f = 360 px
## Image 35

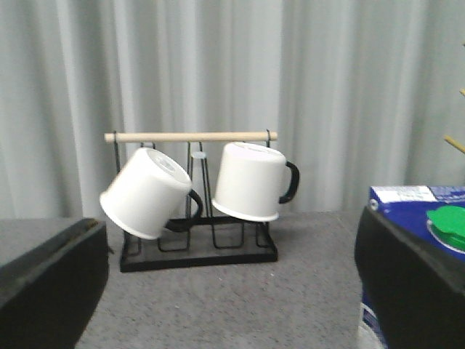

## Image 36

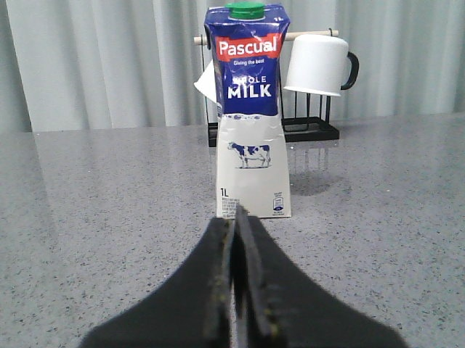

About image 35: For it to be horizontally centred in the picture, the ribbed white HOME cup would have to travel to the right.
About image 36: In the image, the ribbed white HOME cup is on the right.
